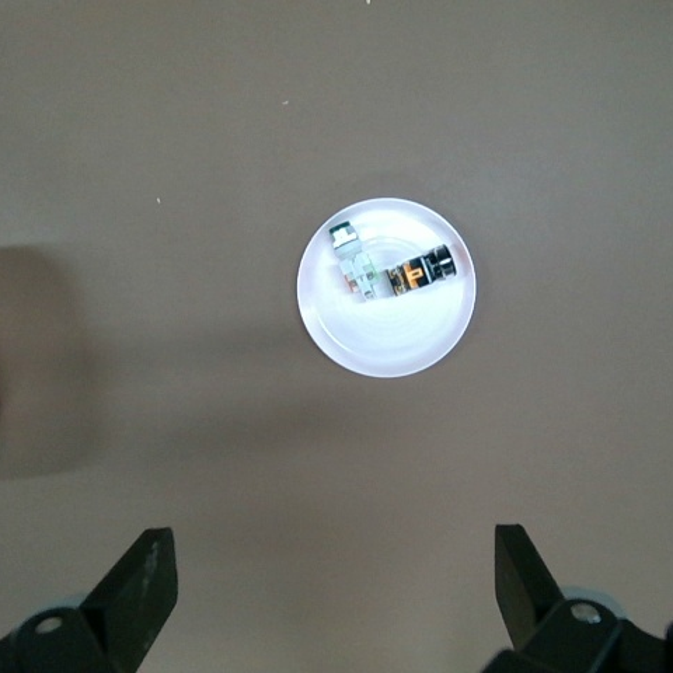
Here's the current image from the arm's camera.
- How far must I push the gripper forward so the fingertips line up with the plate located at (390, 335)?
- 0.422 m.
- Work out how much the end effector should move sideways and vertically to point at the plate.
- You'd go 0.036 m right and 0.014 m up.
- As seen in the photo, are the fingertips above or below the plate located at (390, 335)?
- The fingertips appear below the plate located at (390, 335) in the photo.
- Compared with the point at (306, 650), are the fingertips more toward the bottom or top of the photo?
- The fingertips are closer to the top edge than the point at (306, 650).
